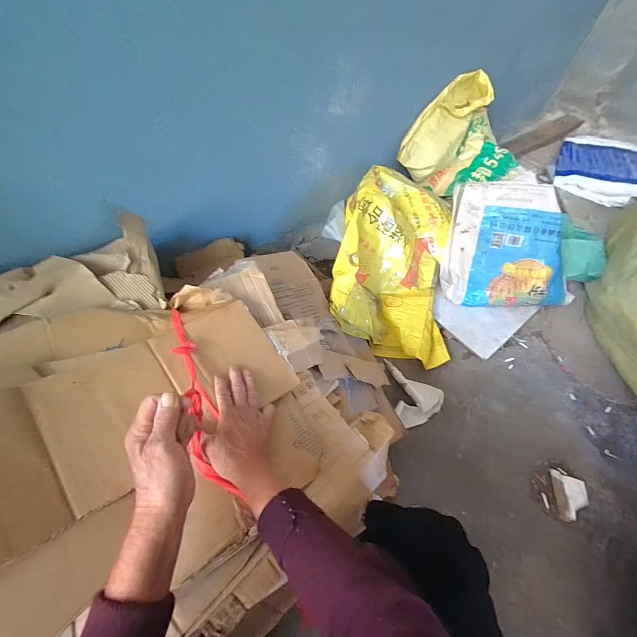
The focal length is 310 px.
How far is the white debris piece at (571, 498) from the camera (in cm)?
75.6
